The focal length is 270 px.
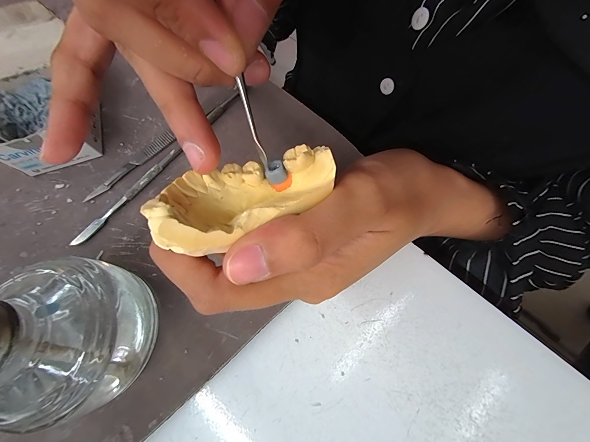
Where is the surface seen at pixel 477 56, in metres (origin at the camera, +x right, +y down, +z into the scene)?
(0.107, -0.097, 0.160)

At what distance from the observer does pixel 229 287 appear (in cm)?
8.8

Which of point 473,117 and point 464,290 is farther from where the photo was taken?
point 473,117

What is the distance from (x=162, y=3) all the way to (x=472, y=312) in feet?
0.621

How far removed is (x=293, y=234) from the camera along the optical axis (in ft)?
0.281

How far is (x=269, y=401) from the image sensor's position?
0.145 meters

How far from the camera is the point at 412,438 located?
135 millimetres

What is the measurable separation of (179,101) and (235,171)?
0.028 metres

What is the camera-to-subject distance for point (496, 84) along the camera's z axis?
16.3 cm

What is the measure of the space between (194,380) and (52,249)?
130 mm

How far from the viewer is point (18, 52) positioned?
200mm

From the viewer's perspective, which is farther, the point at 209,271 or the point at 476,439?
the point at 476,439

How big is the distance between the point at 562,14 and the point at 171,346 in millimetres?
265

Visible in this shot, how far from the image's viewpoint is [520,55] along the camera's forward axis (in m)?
0.151

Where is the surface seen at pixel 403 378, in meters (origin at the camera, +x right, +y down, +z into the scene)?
(0.058, 0.083, 0.144)

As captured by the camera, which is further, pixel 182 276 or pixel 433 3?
pixel 433 3

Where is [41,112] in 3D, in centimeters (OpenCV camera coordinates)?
(-18.5, -7.9, 19.8)

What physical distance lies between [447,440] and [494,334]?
0.196ft

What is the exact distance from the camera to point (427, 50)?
175 millimetres

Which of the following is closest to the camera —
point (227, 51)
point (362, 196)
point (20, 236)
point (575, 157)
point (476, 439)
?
point (227, 51)

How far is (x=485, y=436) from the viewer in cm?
13.3

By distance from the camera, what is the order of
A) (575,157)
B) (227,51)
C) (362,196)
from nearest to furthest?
1. (227,51)
2. (362,196)
3. (575,157)
